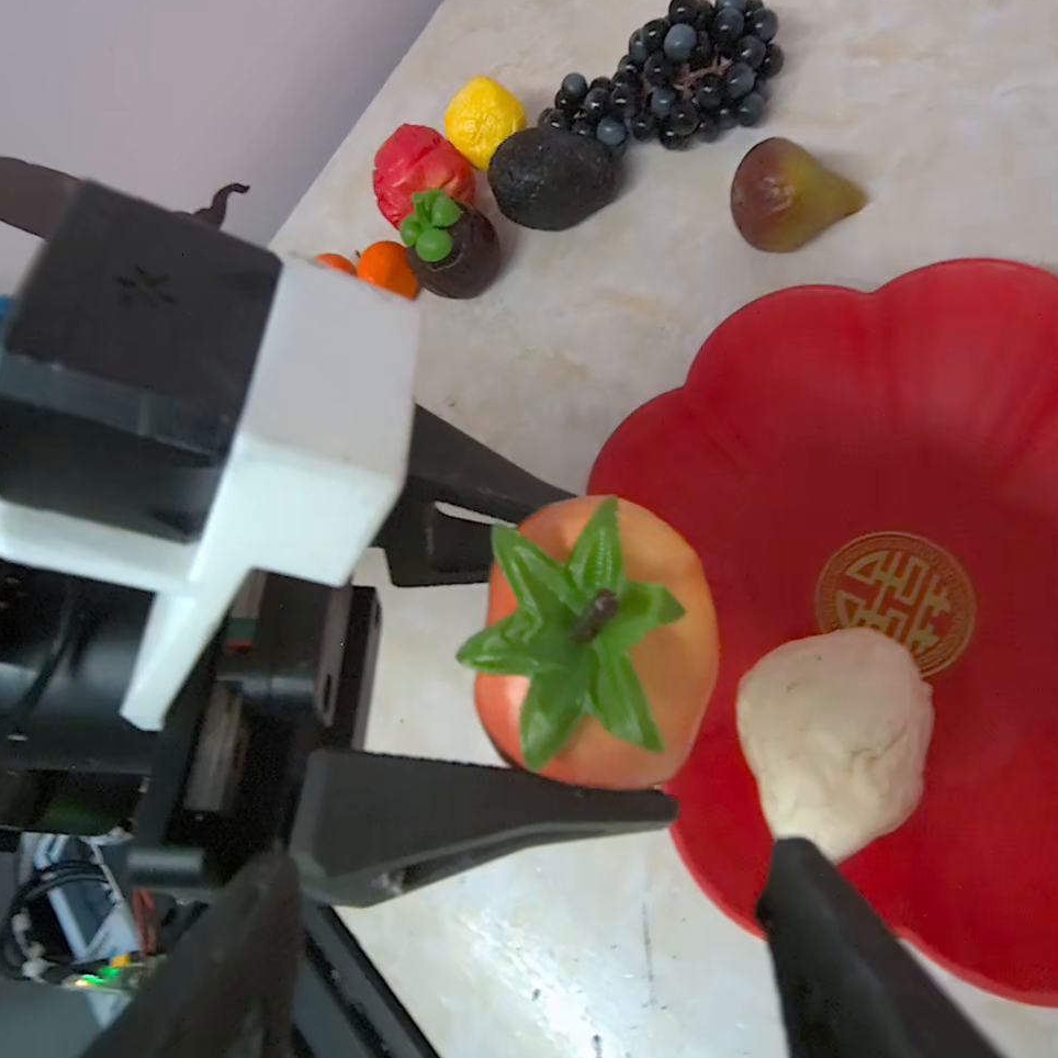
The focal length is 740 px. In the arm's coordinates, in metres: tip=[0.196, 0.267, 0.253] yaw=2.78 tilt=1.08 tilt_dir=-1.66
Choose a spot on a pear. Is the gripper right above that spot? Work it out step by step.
Pear: at (841, 727)
Where the gripper would land: (820, 939)
Offset right in the picture ≈ 0.027 m
Offset up in the picture ≈ 0.055 m
Picture right, in the arm's axes = (cos(yaw), sin(yaw)) = (cos(2.78), sin(2.78)) = (-0.935, 0.354)
Picture up, in the arm's axes = (-sin(yaw), cos(yaw)) = (-0.354, -0.935)
Move = offset right × picture right + offset up × picture up = 0.027 × (-0.935, 0.354) + 0.055 × (-0.354, -0.935) = (-0.045, -0.042) m
Goal = tip + move = (0.196, 0.267) + (-0.045, -0.042) = (0.151, 0.225) m
Length of the move = √((-0.045)² + (-0.042)²) = 0.062 m
Lined up (within 0.02 m)? 0.062 ≥ 0.02, so no
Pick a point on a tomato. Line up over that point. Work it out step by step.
Tomato: at (665, 622)
Where the gripper would land: (820, 939)
Offset right in the picture ≈ 0.010 m (as if seen from straight overhead; perspective puts the point's pixel left of the landing spot)
Offset up in the picture ≈ 0.044 m
Picture right, in the arm's axes = (cos(yaw), sin(yaw)) = (cos(2.78), sin(2.78)) = (-0.935, 0.354)
Picture up, in the arm's axes = (-sin(yaw), cos(yaw)) = (-0.354, -0.935)
Move = offset right × picture right + offset up × picture up = 0.010 × (-0.935, 0.354) + 0.044 × (-0.354, -0.935) = (-0.025, -0.038) m
Goal = tip + move = (0.196, 0.267) + (-0.025, -0.038) = (0.171, 0.229) m
Length of the move = √((-0.025)² + (-0.038)²) = 0.045 m
Lined up already (within 0.02 m)? 0.045 ≥ 0.02, so no
